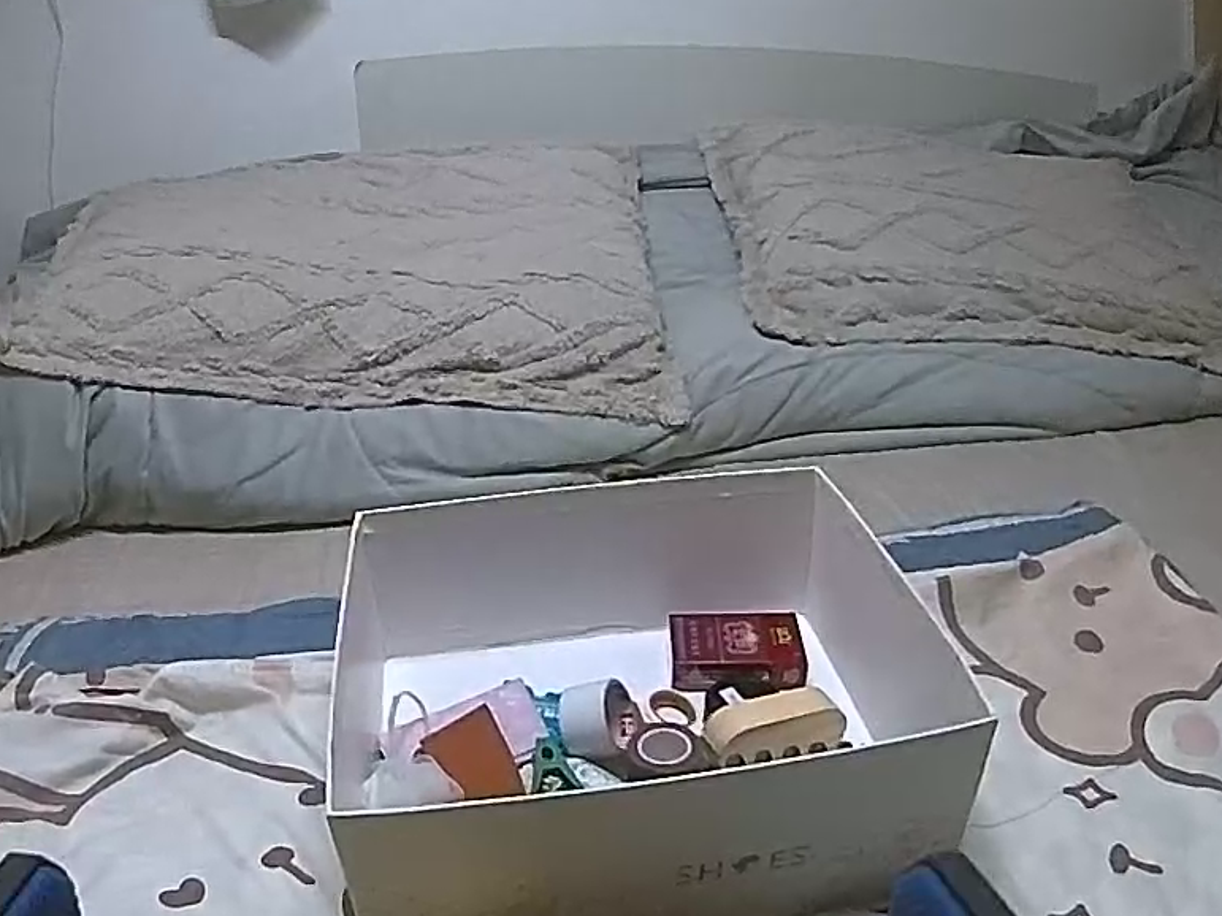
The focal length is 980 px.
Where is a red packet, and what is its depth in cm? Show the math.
Position in the image: (737, 650)
Edge pixels: (672, 654), (805, 654)
Size in the image = 805 - 672 = 133 px
True size ≈ 8.7 cm
Distance = focal length × true size / size in the image = 980 × 8.7 / 133 = 64.1 cm
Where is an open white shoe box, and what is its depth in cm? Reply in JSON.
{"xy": [652, 858], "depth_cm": 41.6}
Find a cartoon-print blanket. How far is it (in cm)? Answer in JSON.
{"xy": [1197, 896], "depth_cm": 39.6}
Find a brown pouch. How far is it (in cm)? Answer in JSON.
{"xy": [477, 750], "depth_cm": 53.6}
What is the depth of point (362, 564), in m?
0.596
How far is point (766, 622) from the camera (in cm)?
62.6
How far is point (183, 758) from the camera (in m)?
0.600
